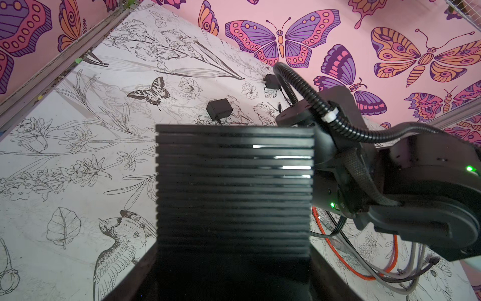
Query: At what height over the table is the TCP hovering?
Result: 20.0 cm
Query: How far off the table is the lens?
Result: 29.9 cm
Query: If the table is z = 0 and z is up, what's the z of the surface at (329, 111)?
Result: 23.3 cm
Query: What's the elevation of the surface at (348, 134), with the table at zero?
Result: 23.0 cm
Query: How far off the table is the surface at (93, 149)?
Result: 0.0 cm
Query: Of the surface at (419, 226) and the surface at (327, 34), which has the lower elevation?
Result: The surface at (327, 34)
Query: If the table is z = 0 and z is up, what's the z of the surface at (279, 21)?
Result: 11.1 cm
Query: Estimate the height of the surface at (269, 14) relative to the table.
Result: 11.4 cm
